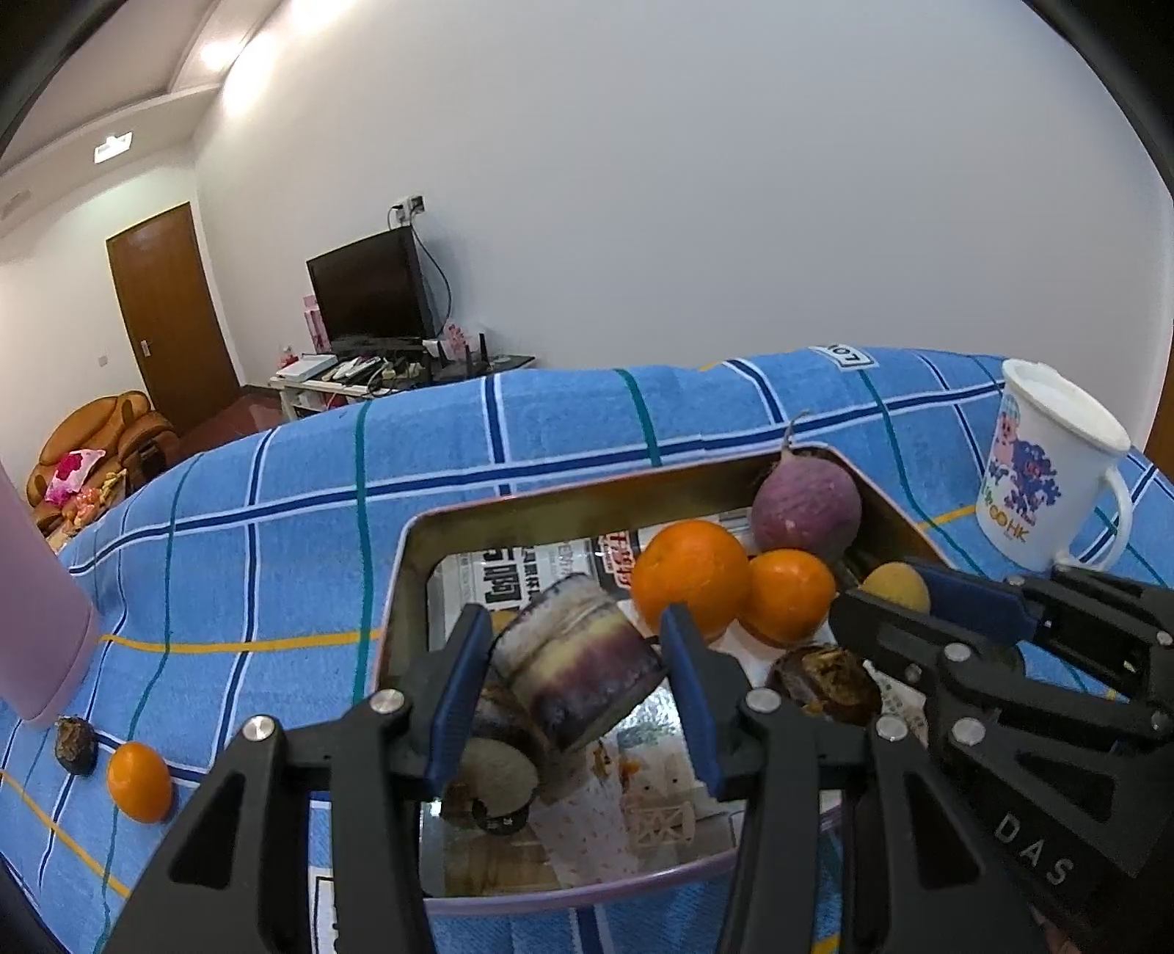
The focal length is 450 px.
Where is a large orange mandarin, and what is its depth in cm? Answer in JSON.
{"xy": [690, 577], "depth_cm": 15.1}
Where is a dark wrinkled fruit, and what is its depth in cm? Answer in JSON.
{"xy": [823, 682], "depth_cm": 11.8}
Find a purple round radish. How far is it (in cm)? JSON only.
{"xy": [805, 505], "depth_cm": 16.4}
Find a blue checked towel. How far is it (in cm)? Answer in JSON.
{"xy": [293, 514], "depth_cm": 21.9}
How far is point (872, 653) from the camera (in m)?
0.101
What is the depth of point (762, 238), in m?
0.904
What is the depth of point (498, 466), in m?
0.226
